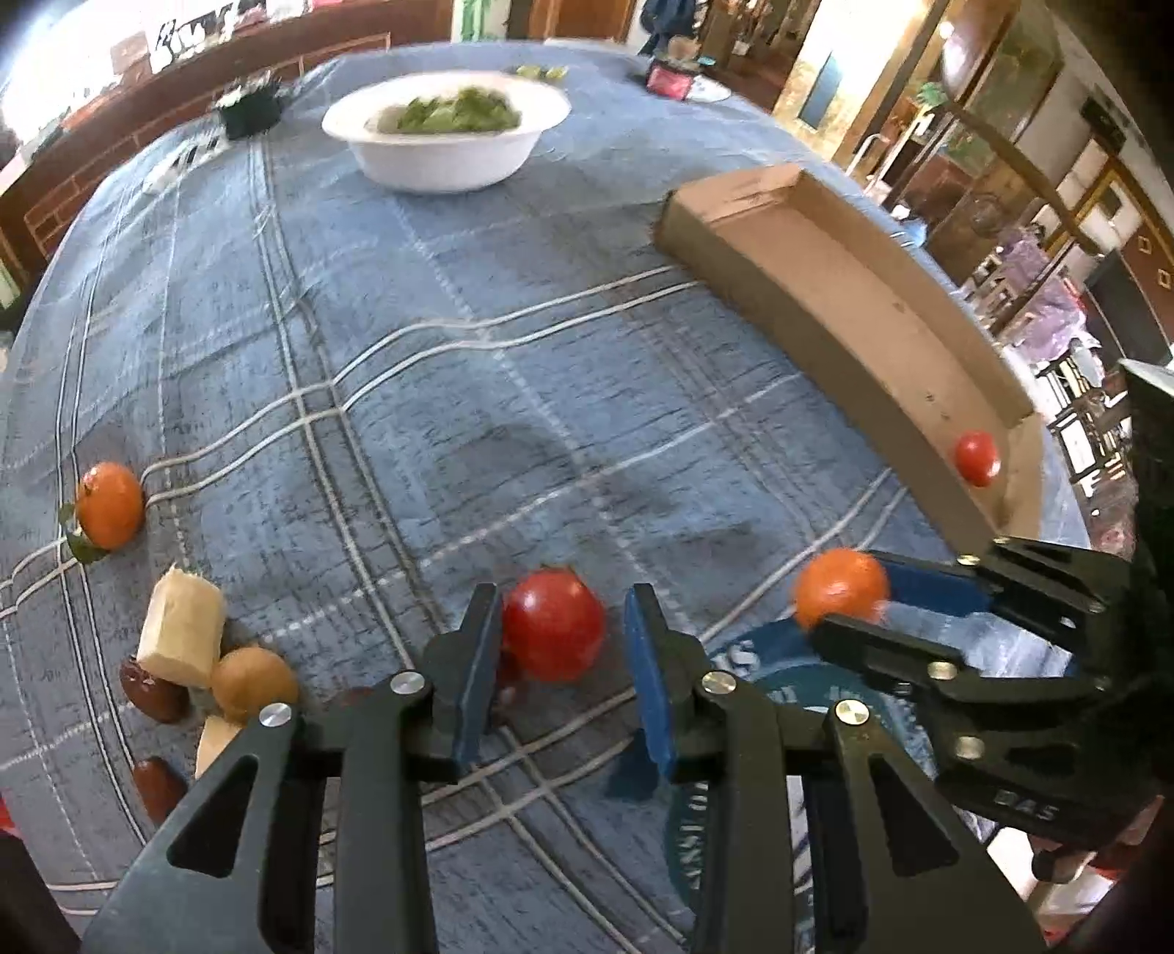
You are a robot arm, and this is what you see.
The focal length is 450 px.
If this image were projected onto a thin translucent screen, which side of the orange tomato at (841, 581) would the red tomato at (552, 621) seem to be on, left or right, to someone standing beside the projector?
left
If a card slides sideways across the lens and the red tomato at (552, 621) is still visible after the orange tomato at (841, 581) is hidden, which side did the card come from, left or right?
right
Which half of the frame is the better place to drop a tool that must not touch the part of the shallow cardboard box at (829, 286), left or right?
left
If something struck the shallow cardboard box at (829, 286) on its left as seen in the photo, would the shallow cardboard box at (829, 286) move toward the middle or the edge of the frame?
the edge
